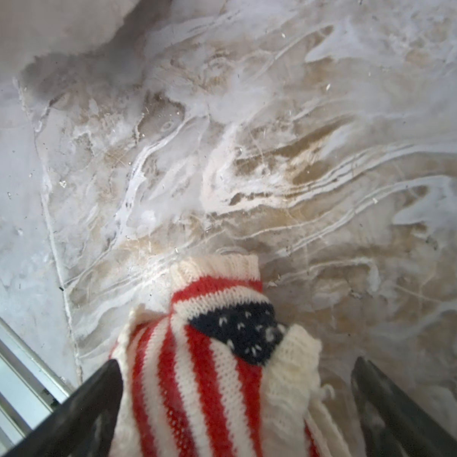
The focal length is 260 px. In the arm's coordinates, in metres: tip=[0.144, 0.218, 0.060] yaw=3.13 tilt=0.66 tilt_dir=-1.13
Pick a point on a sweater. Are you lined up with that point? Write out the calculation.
Sweater: pixel (194, 376)
Going straight down, the gripper lands at: (235, 372)
Gap right in the image: about -0.015 m
Gap up in the image: about -0.002 m
Image right, in the arm's axes = (cos(yaw), sin(yaw)) = (cos(3.13), sin(3.13)) = (-1.000, 0.012)
Image up, in the arm's axes = (-sin(yaw), cos(yaw)) = (-0.012, -1.000)
Move = gap right * image right + gap up * image up = -0.015 * (-1.000, 0.012) + (-0.002) * (-0.012, -1.000) = (0.015, 0.002) m
New position = tip + move = (0.144, 0.218) + (0.015, 0.002) = (0.159, 0.220) m
Length of the move = sqrt(0.015^2 + 0.002^2) = 0.015 m
Lined up (within 0.02 m)? 0.015 < 0.02, so yes
